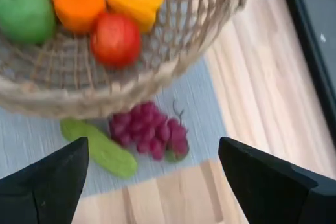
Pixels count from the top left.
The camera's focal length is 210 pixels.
For the fingertips to be even with the green pear located at (21, 16), the arm must advance 183mm.
In the wrist camera image, the vertical offset of the green pear located at (21, 16) from the gripper's pointing line is 73mm up.
From the hand's current position, the green pear located at (21, 16) is to the left.
